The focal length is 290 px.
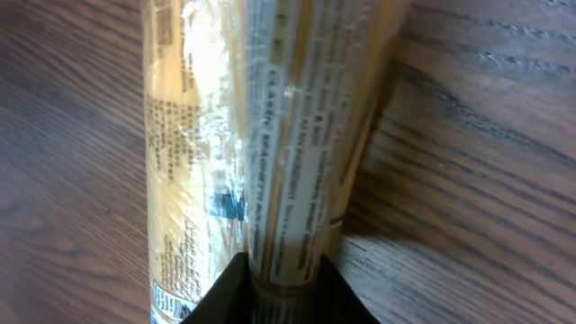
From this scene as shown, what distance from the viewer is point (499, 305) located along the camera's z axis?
0.308 ft

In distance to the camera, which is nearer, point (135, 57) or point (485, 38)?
point (485, 38)

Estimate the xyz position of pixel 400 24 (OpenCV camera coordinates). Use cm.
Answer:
(3.4, -3.9, 8.4)

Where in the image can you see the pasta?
[269, 135]

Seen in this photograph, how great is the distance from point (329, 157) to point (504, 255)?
0.069 m

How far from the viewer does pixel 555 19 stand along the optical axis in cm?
7.2

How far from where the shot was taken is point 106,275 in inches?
6.84

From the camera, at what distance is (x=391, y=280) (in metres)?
0.106

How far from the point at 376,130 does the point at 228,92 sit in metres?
0.049

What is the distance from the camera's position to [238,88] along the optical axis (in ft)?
0.245

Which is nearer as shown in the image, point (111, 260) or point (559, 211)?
point (559, 211)

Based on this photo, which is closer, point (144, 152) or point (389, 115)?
point (389, 115)

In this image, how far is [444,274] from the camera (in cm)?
9.8

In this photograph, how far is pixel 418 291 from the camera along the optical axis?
10.3 cm

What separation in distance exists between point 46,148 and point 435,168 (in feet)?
0.644

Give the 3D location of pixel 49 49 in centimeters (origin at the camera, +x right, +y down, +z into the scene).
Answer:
(-11.6, -5.5, 14.2)

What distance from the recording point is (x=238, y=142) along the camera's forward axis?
0.080 metres

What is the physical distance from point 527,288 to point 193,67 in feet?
0.393
